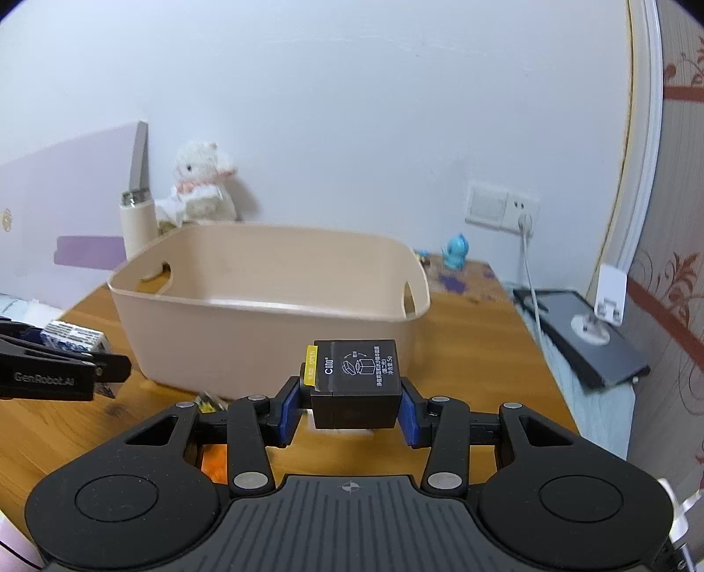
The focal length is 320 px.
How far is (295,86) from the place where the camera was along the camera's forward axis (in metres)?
0.560

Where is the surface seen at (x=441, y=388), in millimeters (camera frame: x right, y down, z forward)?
(99, 86, 342)

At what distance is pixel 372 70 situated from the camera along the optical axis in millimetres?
531

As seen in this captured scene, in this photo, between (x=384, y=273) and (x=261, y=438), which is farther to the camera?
(x=384, y=273)

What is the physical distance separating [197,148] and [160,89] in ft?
0.830

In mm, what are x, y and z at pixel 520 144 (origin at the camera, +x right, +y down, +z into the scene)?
(359, -350, 565)

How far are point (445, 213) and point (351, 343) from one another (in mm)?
608

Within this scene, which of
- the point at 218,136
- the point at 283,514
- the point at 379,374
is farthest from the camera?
the point at 218,136

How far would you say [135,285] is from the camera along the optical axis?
0.290 meters

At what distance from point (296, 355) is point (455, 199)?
1.805ft

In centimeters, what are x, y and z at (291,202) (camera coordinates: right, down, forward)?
(-13.0, -23.6, 69.0)

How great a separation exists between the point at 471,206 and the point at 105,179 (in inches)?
34.94

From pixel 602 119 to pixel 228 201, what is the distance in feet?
2.874

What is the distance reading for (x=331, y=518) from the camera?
47mm

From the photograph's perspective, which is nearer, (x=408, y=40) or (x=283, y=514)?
(x=283, y=514)

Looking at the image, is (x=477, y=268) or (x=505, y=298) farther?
(x=477, y=268)

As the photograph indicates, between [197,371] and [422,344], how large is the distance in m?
0.267

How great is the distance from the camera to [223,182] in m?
0.622

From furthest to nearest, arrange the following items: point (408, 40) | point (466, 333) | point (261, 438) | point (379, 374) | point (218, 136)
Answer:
point (218, 136) → point (408, 40) → point (466, 333) → point (379, 374) → point (261, 438)

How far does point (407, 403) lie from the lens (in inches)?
4.41

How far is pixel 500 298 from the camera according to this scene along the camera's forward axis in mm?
549

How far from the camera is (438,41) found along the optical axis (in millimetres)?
479

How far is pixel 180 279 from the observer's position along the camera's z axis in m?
0.383
